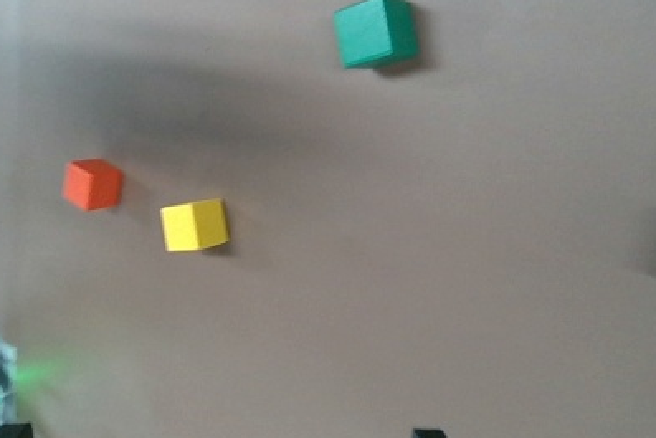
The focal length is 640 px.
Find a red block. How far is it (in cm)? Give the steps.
Pixel: (93, 179)
Edge pixels: (65, 185), (121, 185)
Size in the image = 121 - 65 = 56 px
Actual size ≈ 7.2 cm
Depth = focal length · actual size / size in the image = 640 · 7.2 / 56 = 82.3 cm
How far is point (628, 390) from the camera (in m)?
0.492
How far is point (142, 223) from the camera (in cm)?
81.9
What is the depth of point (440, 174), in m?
0.561
